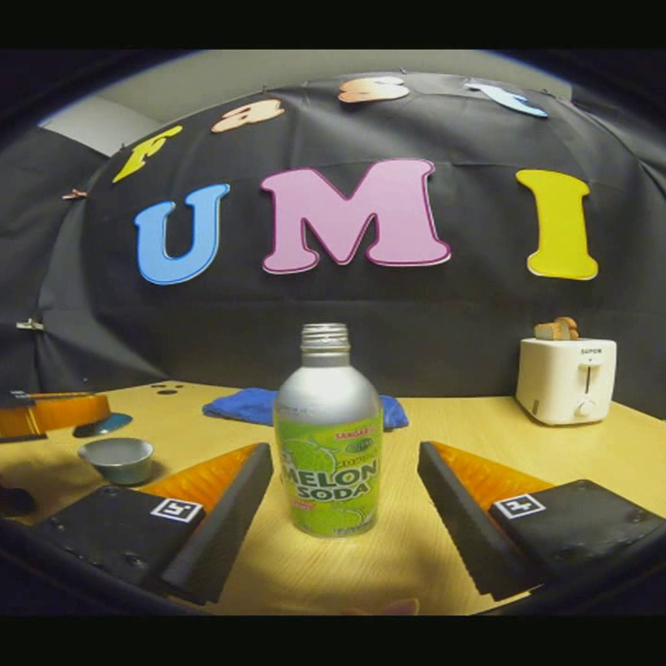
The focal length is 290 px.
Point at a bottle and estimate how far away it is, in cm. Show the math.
Location: (326, 400)
Edges: (275, 430), (382, 430)
Size in the image = 382 - 275 = 107 px
True size ≈ 7.0 cm
Distance from the camera = focal length × true size / size in the image = 290 × 7.0 / 107 = 19.0 cm
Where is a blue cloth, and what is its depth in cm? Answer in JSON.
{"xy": [248, 405], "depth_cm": 51.1}
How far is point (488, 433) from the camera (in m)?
0.380
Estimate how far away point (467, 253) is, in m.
0.557
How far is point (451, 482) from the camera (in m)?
0.110
